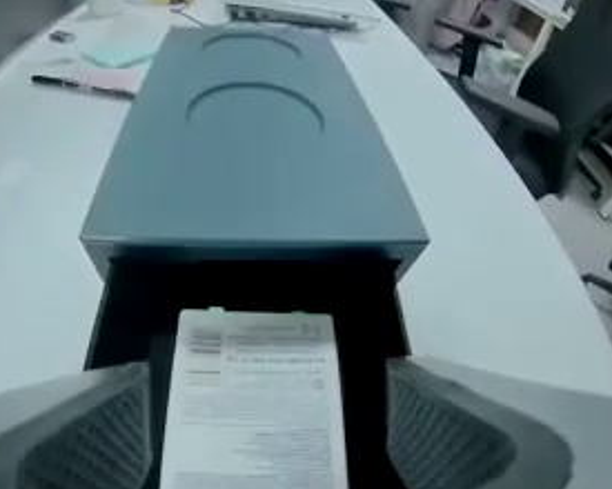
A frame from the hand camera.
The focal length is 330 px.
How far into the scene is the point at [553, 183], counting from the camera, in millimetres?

I'd estimate 783 mm.

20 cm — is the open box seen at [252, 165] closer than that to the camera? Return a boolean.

true

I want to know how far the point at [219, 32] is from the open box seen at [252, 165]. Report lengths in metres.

Looks like 0.178 m.

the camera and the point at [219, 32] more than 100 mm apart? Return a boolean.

true

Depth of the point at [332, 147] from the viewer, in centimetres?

17.6 cm, roughly.

